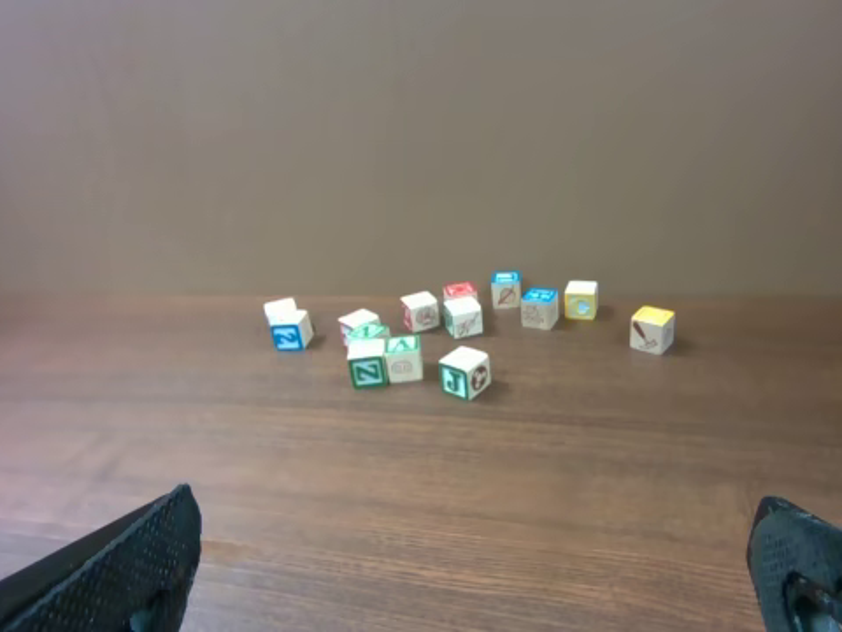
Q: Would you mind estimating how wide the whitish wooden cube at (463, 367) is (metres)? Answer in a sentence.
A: The span of the whitish wooden cube at (463, 367) from edge to edge is 0.042m.
